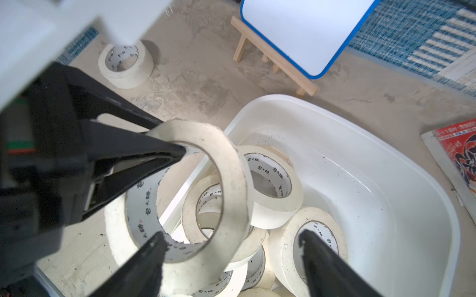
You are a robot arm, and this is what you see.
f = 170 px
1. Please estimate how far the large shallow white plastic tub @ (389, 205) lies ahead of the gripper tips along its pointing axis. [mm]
159 millimeters ahead.
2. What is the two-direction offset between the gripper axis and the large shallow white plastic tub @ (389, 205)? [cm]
Move 26.9 centimeters right and 13.0 centimeters down.
